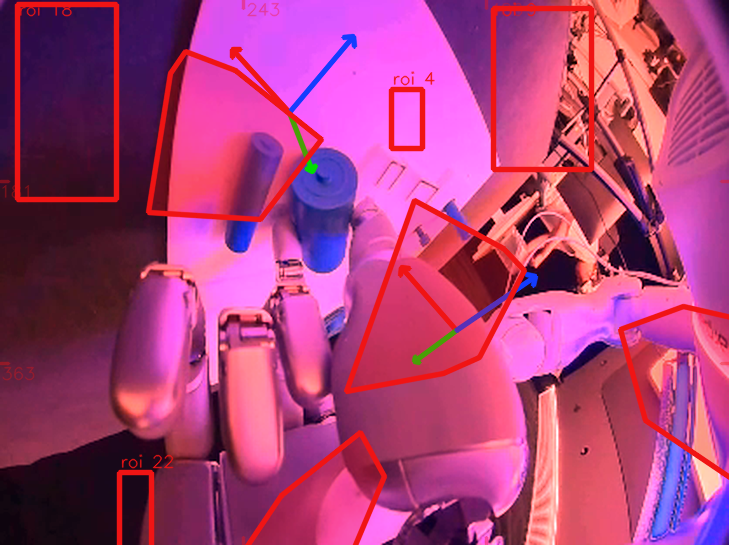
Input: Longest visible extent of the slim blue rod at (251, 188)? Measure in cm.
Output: Approx. 4.9 cm
